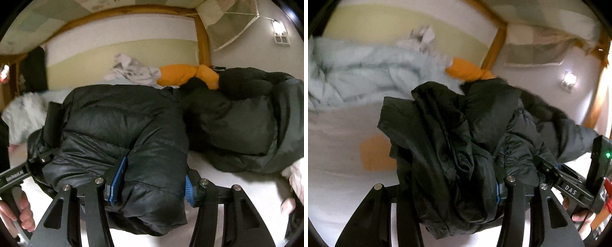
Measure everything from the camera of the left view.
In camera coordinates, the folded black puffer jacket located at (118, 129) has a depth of 0.131 m.
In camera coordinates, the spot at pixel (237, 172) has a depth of 0.224 m.
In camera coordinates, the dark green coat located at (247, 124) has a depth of 0.157 m.
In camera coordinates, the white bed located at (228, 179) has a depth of 0.215 m.
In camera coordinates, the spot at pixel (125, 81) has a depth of 0.540 m.
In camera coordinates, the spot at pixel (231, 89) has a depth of 0.366 m.
